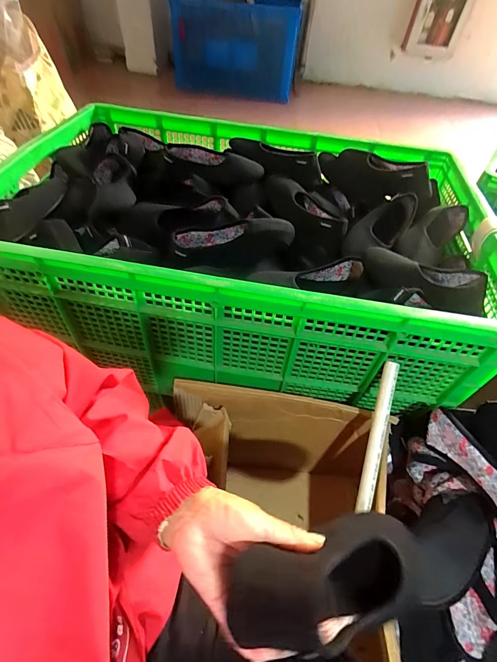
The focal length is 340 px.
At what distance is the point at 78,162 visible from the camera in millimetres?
824

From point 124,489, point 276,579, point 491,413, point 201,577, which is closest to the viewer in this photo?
point 276,579

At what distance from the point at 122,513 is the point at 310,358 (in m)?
0.42

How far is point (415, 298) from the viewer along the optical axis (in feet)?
1.93

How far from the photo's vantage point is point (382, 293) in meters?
0.59

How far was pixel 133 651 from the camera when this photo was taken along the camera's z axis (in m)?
0.31

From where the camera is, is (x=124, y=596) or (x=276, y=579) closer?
(x=276, y=579)

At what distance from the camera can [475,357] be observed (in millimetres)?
570

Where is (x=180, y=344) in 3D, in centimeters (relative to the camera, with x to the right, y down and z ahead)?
(-13.4, 2.6, 66.8)

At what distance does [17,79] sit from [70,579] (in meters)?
1.56

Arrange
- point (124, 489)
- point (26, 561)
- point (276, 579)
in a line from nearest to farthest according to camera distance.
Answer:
point (26, 561)
point (276, 579)
point (124, 489)

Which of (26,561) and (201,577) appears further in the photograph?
(201,577)

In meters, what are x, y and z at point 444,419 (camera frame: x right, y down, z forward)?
(0.349, 0.157, 0.604)

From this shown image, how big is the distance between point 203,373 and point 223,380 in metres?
0.05

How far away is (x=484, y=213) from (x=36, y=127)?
1468mm

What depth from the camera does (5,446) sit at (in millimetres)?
210

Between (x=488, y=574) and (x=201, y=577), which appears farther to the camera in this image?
(x=488, y=574)

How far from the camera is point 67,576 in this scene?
0.24m

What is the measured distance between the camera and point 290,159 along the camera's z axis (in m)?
0.80

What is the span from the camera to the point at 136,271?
52.4cm

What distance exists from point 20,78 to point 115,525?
149.0 centimetres

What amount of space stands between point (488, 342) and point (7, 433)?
60.8cm

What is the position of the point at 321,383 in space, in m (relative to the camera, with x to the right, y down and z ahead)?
(0.149, 0.107, 0.690)
